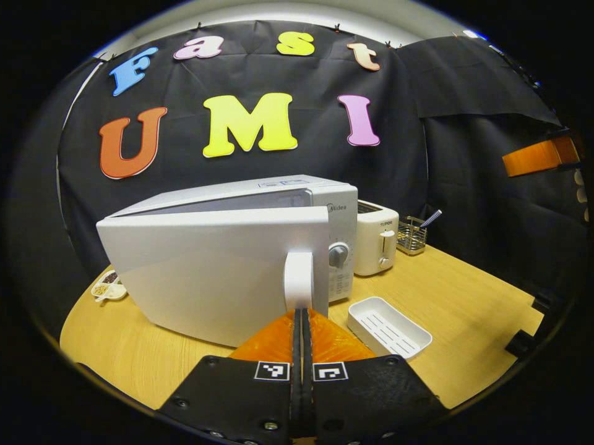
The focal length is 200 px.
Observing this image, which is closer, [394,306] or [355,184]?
[394,306]

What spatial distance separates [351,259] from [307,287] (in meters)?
0.200

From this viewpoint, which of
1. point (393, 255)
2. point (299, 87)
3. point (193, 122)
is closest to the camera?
point (393, 255)

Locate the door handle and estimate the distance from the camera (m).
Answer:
[299,281], 0.130 m

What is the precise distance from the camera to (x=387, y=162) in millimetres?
771

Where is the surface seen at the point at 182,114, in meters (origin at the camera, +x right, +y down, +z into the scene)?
(-0.415, -0.443, 0.520)

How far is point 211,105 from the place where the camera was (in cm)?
55.1

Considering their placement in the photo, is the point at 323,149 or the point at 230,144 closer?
the point at 230,144

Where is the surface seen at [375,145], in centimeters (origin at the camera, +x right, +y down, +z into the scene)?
(33.4, -38.2, 75.0)

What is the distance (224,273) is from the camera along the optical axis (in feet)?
0.536

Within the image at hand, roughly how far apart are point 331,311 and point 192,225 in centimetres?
29.6

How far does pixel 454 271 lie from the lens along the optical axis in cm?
38.5

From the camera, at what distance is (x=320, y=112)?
26.81 inches

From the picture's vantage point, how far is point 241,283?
0.547 feet

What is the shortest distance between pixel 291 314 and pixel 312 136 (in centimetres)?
72.6

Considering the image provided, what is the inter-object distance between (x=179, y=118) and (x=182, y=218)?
642mm

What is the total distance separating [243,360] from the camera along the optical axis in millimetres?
67

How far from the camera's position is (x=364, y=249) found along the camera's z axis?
1.284ft
